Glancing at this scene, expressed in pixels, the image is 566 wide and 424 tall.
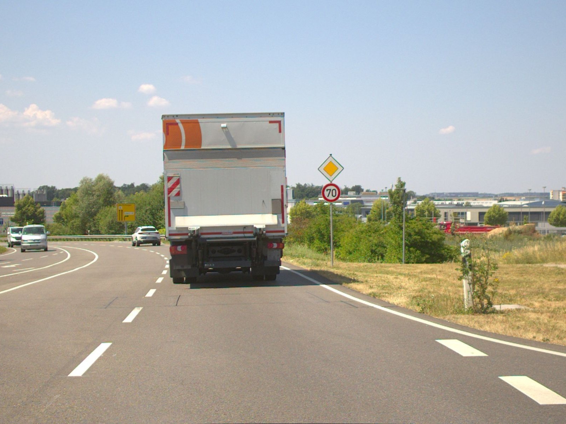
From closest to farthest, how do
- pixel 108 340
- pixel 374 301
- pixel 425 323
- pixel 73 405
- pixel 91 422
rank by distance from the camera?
pixel 91 422, pixel 73 405, pixel 108 340, pixel 425 323, pixel 374 301

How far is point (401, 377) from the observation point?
415 inches

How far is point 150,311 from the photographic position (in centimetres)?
1817

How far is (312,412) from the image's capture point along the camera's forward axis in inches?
347

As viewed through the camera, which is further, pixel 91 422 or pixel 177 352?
pixel 177 352

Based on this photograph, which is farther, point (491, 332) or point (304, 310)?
point (304, 310)

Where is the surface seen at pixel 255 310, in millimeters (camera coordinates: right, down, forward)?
(-399, 1451, 17950)

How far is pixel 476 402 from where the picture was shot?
30.4 ft

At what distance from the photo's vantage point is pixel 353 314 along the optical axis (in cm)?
1700

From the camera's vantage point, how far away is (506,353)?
39.8ft

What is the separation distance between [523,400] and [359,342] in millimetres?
4195

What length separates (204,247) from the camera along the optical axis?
24.6 meters

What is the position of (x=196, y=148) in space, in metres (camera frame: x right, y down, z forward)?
(-1.76, -1.28, 24.52)

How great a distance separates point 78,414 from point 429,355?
4299mm

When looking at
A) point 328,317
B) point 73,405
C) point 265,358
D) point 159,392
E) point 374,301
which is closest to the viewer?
point 73,405

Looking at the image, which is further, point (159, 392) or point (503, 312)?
point (503, 312)

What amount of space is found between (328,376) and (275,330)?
13.5 ft

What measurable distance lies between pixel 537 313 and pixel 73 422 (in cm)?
983

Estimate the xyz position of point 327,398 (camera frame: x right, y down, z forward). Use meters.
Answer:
(0.34, 1.43, 9.37)

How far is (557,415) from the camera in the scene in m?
8.71

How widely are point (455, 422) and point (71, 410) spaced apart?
279 centimetres

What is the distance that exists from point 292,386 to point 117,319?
7270 mm

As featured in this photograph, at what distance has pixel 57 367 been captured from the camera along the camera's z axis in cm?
1129
